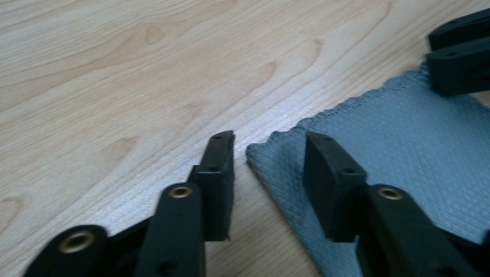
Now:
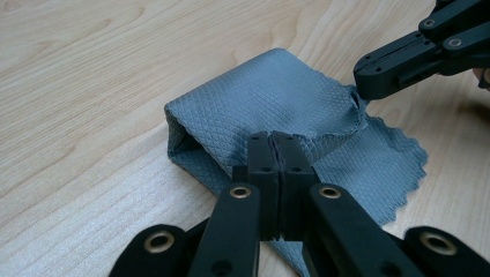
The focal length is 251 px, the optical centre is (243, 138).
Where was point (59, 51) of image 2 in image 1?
[211, 124]
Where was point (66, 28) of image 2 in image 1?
[218, 78]
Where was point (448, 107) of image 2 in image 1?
out of view
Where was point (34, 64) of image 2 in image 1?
[180, 148]
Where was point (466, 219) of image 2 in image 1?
out of view
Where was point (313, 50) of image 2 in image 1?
out of view
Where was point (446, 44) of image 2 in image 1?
out of view
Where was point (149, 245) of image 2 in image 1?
on the gripper
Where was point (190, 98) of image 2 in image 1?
moved
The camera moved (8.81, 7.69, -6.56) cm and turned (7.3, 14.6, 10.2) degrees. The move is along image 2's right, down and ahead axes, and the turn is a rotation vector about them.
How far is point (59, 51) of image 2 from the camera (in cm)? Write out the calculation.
In image 1: (211, 124)
Lens distortion: small
With the camera's turn undone = (211, 124) rotated by (-7.3, -14.6, -10.2) degrees = (143, 168)
Parallax in y = 168 − 51 = 117 px
Pixels from centre = 168 − 138 = 30 px
Depth = (focal length × move down − pixels from centre × move ahead) ÷ parallax = (251 × 7.69 − 30 × (-6.56)) ÷ 117 = (1930.19 − (-196.8)) ÷ 117 = 2126.99 ÷ 117 = 18.2 cm
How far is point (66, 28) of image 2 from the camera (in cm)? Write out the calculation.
In image 1: (218, 78)
Lens distortion: small
With the camera's turn undone = (218, 78) rotated by (-7.3, -14.6, -10.2) degrees = (144, 120)
Parallax in y = 120 − 28 = 92 px
Pixels from centre = 120 − 138 = -18 px
Depth = (focal length × move down − pixels from centre × move ahead) ÷ parallax = (251 × 7.69 − (-18) × (-6.56)) ÷ 92 = (1930.19 − 118.08) ÷ 92 = 1812.11 ÷ 92 = 19.7 cm
